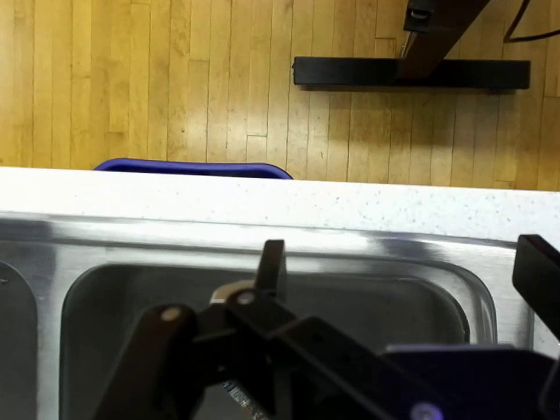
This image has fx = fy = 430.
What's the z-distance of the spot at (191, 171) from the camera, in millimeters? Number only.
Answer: 747
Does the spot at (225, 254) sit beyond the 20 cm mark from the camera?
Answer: Yes.
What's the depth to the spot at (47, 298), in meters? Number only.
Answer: 0.405
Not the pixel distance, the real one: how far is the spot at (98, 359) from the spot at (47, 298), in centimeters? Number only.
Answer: 9.5
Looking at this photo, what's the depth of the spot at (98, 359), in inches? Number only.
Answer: 18.1
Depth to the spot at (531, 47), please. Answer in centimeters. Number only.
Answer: 108.2
